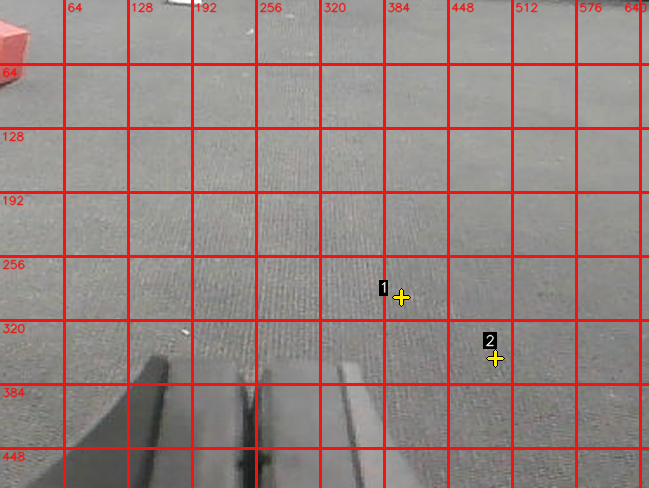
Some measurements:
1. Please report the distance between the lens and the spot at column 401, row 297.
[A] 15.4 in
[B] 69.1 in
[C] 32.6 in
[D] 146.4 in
A
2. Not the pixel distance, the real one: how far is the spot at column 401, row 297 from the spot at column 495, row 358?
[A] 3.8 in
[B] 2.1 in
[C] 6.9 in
B
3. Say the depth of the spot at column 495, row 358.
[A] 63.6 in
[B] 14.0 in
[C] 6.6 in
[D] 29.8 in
B
